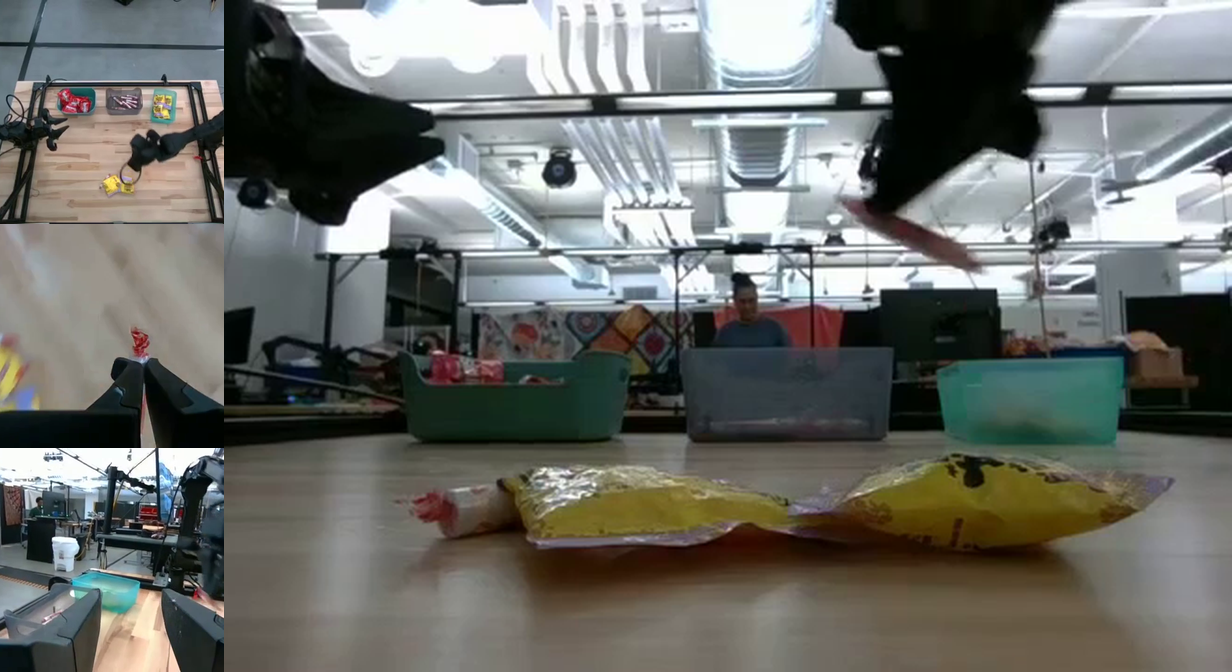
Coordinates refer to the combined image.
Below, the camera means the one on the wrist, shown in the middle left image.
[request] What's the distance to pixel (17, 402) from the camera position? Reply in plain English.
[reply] Seen from the camera, pixel (17, 402) lies at a depth of 23.2 centimeters.
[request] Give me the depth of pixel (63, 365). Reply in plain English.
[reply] Along the camera's viewing axis, pixel (63, 365) is 23.8 centimeters out.
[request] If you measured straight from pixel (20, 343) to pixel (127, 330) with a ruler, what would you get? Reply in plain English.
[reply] A straight line from pixel (20, 343) to pixel (127, 330) would be 12.7 centimeters long.
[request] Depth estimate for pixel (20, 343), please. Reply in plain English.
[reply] Relative to the camera, pixel (20, 343) sits at a depth of 24.6 centimeters.
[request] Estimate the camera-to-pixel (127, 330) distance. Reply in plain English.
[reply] From where the picture was taken, pixel (127, 330) is about 24.1 centimeters away.
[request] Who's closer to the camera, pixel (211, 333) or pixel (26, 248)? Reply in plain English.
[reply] Between pixel (211, 333) and pixel (26, 248), the one that comes first in depth is pixel (211, 333).
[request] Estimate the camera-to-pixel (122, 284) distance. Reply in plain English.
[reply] Measured from the camera, pixel (122, 284) is 25.3 centimeters away.
